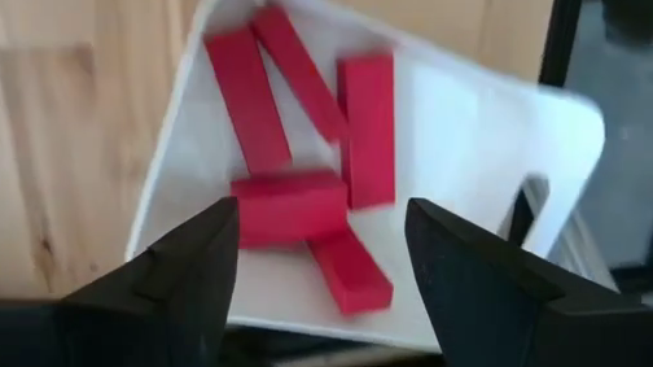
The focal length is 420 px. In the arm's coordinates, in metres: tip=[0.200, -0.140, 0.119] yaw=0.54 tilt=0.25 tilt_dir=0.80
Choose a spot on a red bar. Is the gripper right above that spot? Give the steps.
Red bar: pixel (232, 49)
Spot straight below the gripper: (255, 119)
Gap right in the picture ≈ -0.011 m
Gap up in the picture ≈ 0.037 m
Picture right, in the arm's axes = (cos(yaw), sin(yaw)) = (cos(0.54), sin(0.54)) = (0.858, 0.514)
Picture up, in the arm's axes = (-sin(yaw), cos(yaw)) = (-0.514, 0.858)
Move = gap right × picture right + gap up × picture up = -0.011 × (0.858, 0.514) + 0.037 × (-0.514, 0.858) = (-0.028, 0.026) m
Target = tip + move = (0.200, -0.140) + (-0.028, 0.026) = (0.172, -0.114) m
Length of the move = √((-0.028)² + 0.026²) = 0.038 m
Lined up (within 0.02 m)? 0.038 ≥ 0.02, so no
